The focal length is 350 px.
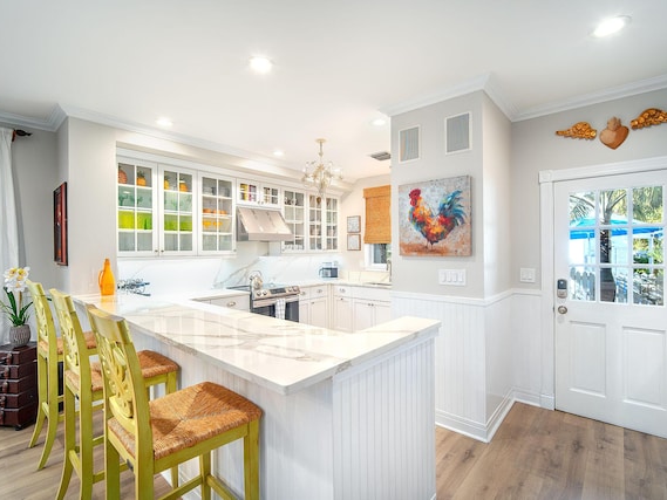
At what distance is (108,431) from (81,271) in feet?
6.85

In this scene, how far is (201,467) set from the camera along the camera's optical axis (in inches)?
64.9

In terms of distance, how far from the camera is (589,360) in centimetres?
278

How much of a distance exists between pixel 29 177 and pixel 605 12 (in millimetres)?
4519

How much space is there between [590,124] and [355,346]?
2.76m

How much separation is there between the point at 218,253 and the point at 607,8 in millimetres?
4046

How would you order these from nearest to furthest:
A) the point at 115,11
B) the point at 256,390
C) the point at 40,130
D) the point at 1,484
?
the point at 256,390 < the point at 115,11 < the point at 1,484 < the point at 40,130

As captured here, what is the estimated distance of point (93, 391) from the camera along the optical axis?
6.12ft

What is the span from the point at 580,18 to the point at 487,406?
2.48m

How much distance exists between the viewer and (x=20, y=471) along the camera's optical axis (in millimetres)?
2245

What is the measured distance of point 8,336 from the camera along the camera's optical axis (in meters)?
3.12

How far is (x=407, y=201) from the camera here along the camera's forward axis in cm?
285

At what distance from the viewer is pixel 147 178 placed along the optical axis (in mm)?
3745

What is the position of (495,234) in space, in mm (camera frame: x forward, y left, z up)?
(2725, -1289, 121)

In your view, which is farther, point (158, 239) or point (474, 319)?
point (158, 239)

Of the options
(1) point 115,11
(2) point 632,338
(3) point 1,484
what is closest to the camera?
(1) point 115,11

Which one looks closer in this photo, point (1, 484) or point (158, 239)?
point (1, 484)

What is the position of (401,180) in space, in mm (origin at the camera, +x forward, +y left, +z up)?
(2913, -577, 584)

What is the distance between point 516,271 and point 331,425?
256cm

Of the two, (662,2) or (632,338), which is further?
(632,338)

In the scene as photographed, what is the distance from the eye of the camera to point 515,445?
241 cm

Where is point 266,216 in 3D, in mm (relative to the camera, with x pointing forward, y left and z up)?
(4764, 907, 464)

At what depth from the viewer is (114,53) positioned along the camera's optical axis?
2155 millimetres
